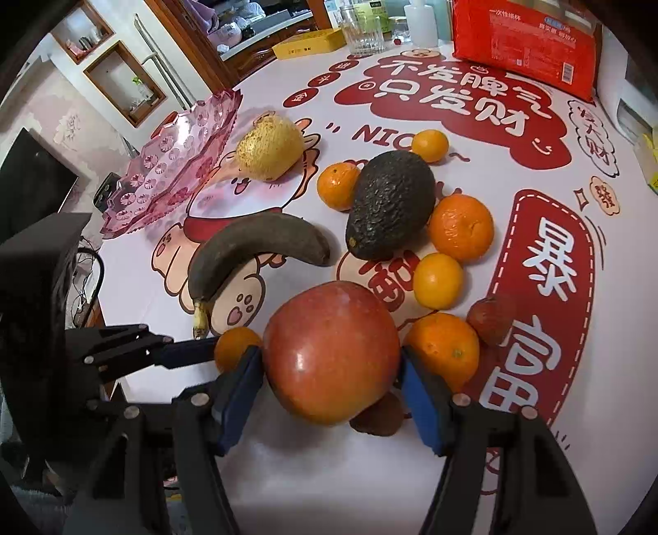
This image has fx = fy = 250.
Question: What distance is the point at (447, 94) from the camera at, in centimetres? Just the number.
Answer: 23.5

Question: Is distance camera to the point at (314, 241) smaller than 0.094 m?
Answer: No.

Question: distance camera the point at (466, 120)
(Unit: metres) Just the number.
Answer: 0.209

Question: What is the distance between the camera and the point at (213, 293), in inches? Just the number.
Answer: 8.3

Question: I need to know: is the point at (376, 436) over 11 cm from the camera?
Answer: Yes.

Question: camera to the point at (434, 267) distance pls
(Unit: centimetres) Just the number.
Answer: 13.9

